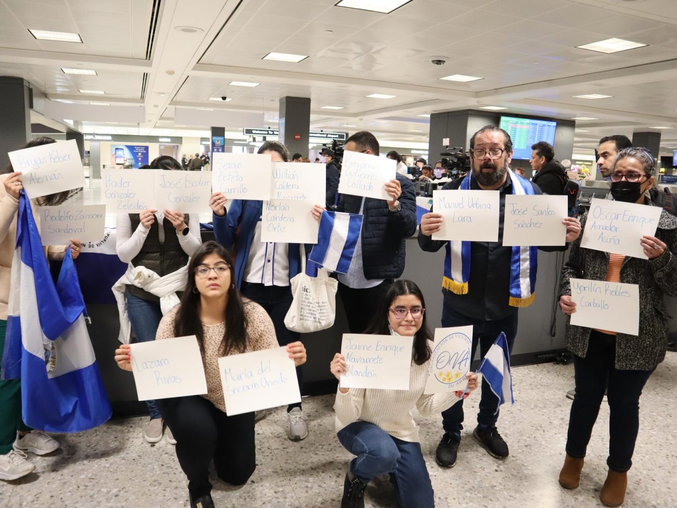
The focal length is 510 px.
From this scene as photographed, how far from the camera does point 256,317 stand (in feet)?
7.02

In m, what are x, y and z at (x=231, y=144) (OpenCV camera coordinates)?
(-5.89, -6.04, 28.01)

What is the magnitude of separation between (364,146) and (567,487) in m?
1.88

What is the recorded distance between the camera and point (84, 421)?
7.57ft

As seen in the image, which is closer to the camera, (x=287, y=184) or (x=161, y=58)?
(x=287, y=184)

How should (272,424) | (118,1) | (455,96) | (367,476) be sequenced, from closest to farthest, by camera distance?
(367,476)
(272,424)
(118,1)
(455,96)

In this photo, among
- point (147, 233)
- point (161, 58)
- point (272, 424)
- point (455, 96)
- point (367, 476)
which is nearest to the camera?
point (367, 476)

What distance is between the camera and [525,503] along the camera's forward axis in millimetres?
2242

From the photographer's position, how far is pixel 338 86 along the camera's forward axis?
9.95 metres

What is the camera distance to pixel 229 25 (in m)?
6.15

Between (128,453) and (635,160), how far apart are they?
2.61 metres

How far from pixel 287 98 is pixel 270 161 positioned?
34.0ft

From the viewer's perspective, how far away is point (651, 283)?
2.09 metres

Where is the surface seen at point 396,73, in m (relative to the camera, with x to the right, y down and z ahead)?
(1.00, -3.11, 8.82)

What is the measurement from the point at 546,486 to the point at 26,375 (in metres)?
2.36

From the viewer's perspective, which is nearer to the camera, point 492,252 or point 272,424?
point 492,252

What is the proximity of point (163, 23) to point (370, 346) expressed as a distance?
5499mm

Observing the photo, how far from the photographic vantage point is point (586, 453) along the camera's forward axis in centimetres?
271

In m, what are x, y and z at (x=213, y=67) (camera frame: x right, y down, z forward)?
(-2.17, -3.23, 8.82)

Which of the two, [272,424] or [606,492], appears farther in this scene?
[272,424]

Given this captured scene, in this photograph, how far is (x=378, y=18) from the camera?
5.59 metres

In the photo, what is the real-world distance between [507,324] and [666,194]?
1.09m

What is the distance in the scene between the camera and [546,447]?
274 centimetres
